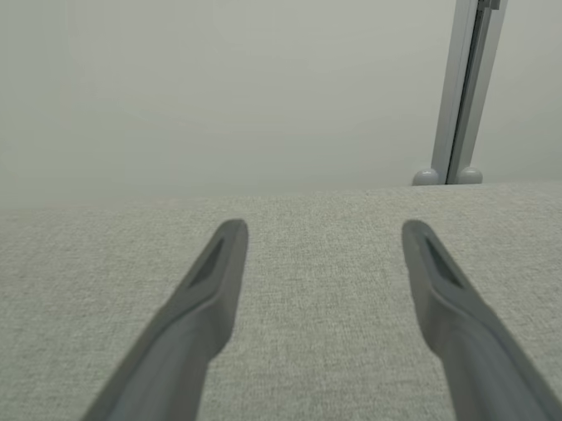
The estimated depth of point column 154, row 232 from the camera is 27.5 cm.
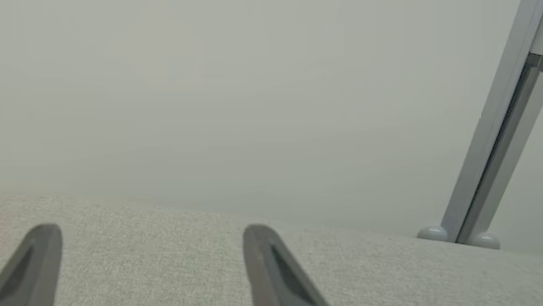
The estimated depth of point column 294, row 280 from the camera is 8.7 cm.
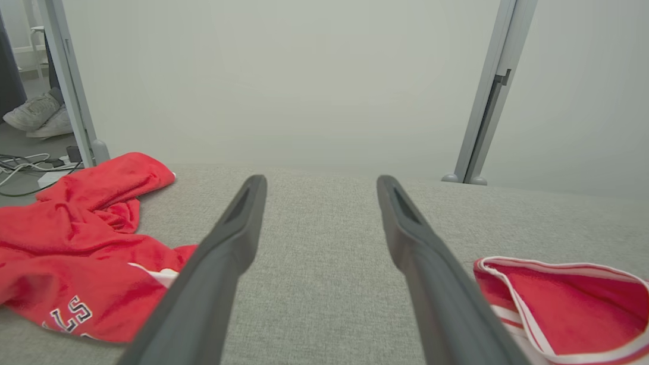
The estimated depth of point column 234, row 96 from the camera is 69.7 cm.
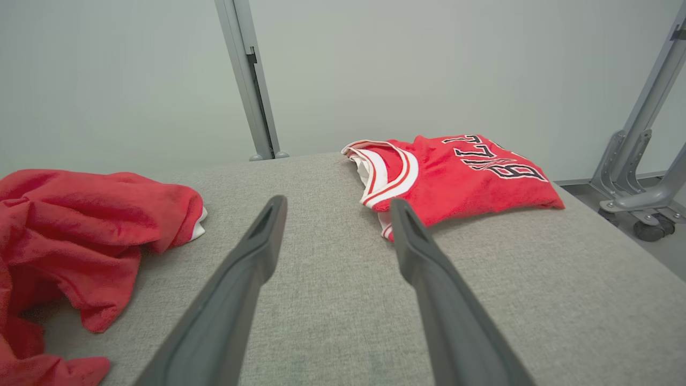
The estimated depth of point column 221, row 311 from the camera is 6.0 cm.
